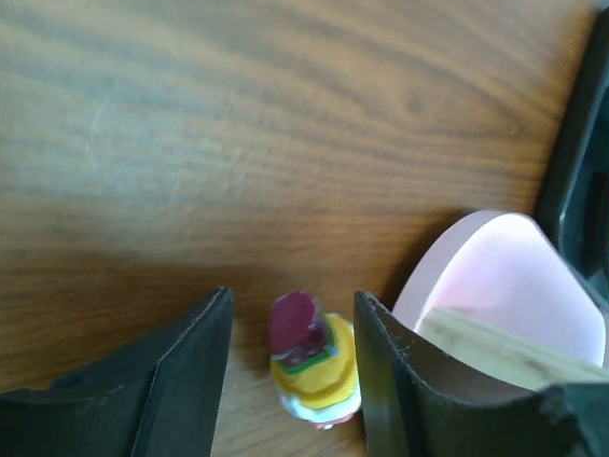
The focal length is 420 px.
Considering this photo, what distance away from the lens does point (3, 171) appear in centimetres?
10.7

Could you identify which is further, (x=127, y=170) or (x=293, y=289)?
(x=293, y=289)

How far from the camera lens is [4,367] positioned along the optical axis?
0.378ft

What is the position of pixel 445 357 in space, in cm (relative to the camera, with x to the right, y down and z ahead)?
(2.9, 2.6, 8.4)

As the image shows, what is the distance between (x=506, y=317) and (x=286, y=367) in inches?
6.77

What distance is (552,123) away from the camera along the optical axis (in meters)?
0.314

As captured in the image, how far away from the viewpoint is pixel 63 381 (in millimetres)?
71

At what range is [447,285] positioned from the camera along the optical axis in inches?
7.87

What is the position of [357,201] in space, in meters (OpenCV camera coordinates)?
(0.024, -0.013, 0.192)

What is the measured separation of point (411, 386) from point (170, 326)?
0.062m

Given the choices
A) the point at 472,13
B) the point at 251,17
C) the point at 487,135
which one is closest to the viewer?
the point at 251,17

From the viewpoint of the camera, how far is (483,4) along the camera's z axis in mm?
227

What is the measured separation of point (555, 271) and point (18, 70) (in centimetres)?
32.1

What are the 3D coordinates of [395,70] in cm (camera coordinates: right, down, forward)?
(4.2, -7.3, 19.2)

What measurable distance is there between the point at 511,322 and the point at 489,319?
33 mm

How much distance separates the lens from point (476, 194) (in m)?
0.259

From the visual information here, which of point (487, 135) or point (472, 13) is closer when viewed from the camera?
point (472, 13)

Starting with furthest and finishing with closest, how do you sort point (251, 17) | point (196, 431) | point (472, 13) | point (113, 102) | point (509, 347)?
point (472, 13) > point (509, 347) > point (251, 17) > point (113, 102) > point (196, 431)

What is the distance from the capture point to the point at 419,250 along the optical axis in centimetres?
23.1

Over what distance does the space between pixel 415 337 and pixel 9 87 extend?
0.116 meters

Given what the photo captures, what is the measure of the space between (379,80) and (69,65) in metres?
0.124

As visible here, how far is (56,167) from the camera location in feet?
0.375

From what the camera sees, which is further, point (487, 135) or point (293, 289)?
point (487, 135)
